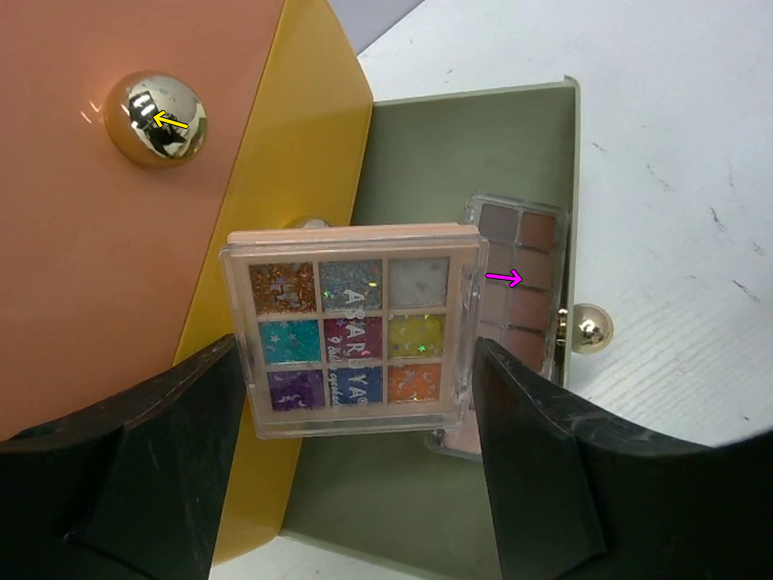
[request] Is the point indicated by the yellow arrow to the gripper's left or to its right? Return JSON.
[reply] {"result": "left"}
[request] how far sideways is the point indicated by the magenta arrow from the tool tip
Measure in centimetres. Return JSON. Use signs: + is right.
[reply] {"right_cm": 7.5}
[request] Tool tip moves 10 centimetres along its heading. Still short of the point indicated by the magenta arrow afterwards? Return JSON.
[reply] {"result": false}
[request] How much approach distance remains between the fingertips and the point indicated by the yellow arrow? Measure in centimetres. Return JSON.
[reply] {"result_cm": 2.2}
